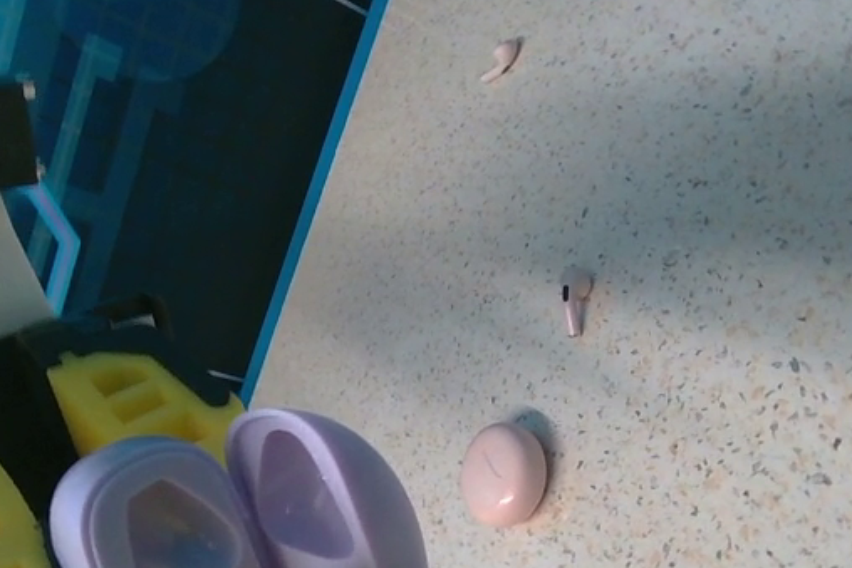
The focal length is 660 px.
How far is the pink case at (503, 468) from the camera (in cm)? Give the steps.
Real size ≈ 4.9 cm
Endpoints: (503, 421), (503, 526)
Size in pixels = 526 − 421 = 105 px
Depth = focal length × real size / size in pixels = 660 × 4.9 / 105 = 30.8 cm
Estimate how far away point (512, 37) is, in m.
0.422
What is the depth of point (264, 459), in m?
0.091
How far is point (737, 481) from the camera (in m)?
0.224
